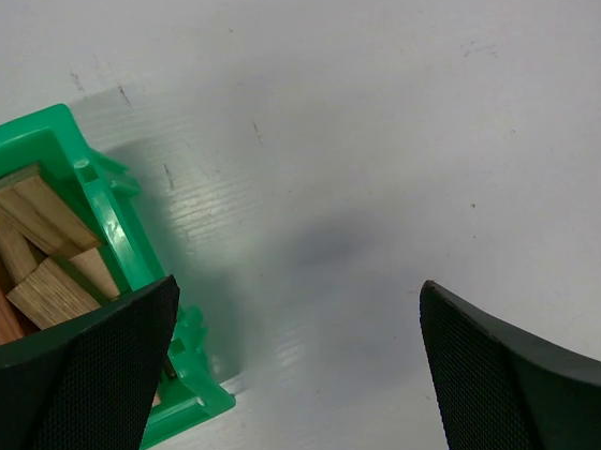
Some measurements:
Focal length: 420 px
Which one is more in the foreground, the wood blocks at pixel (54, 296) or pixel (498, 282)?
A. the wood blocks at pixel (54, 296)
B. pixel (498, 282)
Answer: A.
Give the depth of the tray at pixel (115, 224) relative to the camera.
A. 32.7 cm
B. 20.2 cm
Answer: B.
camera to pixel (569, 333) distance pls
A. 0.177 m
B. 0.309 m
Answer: B.
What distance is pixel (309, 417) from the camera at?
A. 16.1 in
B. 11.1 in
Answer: B.
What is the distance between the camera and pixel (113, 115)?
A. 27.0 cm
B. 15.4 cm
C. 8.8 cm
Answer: A.
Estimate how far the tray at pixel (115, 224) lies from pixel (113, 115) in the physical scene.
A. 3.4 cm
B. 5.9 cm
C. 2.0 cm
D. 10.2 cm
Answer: D.
